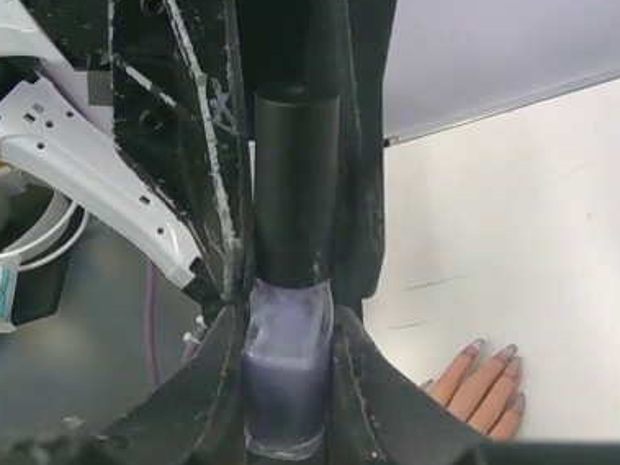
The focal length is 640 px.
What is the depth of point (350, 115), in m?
0.13
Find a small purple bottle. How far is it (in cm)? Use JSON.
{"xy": [287, 361], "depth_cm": 11.3}
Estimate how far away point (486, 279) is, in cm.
57.5
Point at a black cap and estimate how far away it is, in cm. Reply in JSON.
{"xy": [298, 117], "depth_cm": 10.4}
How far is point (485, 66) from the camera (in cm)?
75.4
